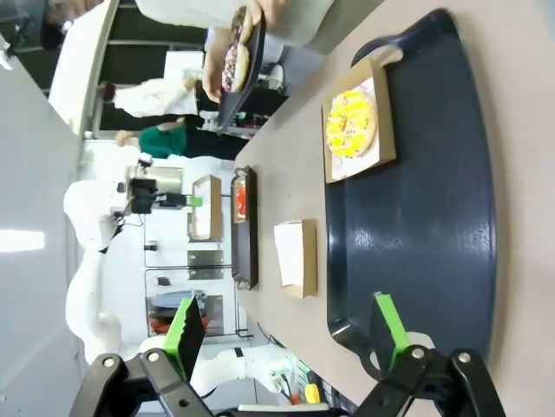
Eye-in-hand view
The object referred to as the cardboard box at 206,187 is roughly 14.8cm long.
From the camera's viewpoint, the farther of the paper-lined box at 293,236 and the cardboard box at 206,187 is the cardboard box.
The distance from the camera to the boxed yellow donut at 359,143 comes out to 37.9cm.
